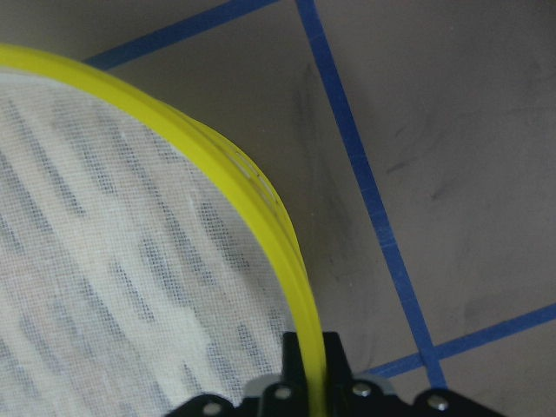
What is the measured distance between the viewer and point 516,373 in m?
0.254

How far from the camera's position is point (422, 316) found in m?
0.250

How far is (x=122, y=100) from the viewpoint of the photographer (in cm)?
11.1

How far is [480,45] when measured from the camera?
23.1 centimetres

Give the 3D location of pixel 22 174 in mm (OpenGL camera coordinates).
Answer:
(-101, 12, -155)

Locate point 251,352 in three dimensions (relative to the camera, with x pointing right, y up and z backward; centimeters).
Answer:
(-1.3, -5.8, -16.0)

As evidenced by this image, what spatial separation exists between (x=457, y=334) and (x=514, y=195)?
9.2cm

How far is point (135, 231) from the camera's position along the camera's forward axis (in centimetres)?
15.9

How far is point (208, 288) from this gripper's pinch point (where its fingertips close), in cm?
4.9

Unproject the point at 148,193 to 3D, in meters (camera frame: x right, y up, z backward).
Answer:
(-0.052, 0.005, -0.156)

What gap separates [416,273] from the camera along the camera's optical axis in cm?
24.7

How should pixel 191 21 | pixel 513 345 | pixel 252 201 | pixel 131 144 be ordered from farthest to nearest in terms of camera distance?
1. pixel 513 345
2. pixel 191 21
3. pixel 131 144
4. pixel 252 201

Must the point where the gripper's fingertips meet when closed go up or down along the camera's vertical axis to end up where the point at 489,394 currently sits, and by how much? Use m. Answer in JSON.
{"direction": "down", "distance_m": 0.061}

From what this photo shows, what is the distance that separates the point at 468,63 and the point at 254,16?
0.416 ft

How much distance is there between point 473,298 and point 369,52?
0.162 m

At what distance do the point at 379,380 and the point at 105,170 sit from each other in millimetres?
122

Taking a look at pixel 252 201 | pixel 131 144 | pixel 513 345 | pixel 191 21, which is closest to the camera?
pixel 252 201

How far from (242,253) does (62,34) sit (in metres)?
0.178

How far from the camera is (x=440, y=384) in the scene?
25.6 cm

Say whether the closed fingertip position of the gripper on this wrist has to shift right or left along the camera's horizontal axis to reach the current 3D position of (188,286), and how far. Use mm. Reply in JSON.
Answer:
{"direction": "left", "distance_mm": 49}

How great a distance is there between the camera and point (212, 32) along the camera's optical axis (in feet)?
0.757

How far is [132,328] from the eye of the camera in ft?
0.540

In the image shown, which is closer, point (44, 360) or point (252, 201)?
point (252, 201)

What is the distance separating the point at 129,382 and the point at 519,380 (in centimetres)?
23.5

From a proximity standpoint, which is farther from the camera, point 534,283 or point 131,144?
point 534,283

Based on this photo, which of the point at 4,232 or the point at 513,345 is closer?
the point at 4,232

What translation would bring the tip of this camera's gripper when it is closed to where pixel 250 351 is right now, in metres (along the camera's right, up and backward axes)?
(-0.024, 0.002, -0.001)
